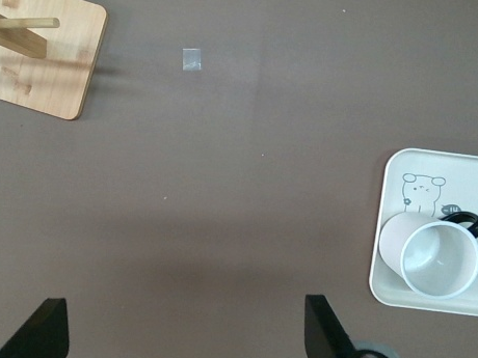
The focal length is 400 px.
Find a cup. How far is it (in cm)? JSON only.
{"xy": [433, 253], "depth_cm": 55.5}
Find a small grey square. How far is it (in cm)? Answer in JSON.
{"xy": [191, 55], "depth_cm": 54.5}
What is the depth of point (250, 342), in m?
0.56
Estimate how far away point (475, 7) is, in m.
0.54
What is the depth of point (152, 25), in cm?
54.4
